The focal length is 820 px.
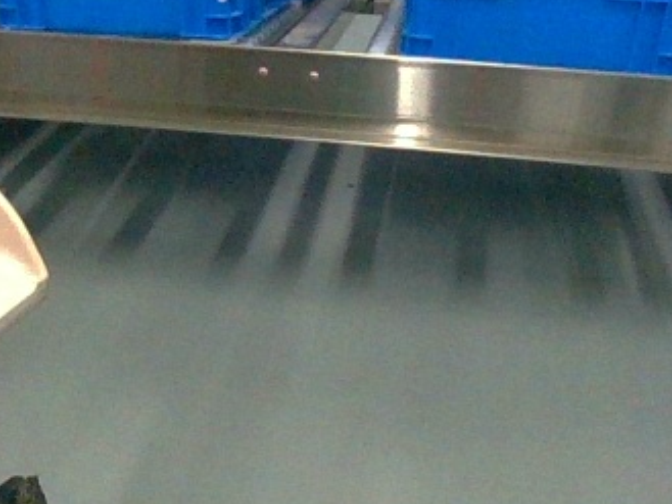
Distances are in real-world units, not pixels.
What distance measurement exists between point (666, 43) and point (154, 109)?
0.57 metres

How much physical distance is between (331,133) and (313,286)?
31.1 cm

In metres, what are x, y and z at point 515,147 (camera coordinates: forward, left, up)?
(0.909, -0.194, 0.112)

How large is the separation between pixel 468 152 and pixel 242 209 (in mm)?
554

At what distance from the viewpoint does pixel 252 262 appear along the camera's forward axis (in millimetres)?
1228

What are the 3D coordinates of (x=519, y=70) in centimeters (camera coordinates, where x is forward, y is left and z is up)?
(88.5, -19.2, 19.0)

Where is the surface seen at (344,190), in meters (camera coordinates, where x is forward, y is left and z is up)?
(1.430, -0.013, 0.104)

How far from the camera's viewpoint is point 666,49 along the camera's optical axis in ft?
3.04

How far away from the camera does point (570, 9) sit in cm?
92.0

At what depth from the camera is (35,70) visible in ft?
3.11

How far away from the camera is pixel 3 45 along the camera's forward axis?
0.94 meters

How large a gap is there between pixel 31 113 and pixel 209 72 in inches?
8.28

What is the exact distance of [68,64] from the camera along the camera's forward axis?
93.9cm

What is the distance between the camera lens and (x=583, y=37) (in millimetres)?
932

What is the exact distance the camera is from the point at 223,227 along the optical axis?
1.31 meters

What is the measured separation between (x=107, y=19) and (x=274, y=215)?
43.7 centimetres

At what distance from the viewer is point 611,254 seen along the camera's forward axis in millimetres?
1269
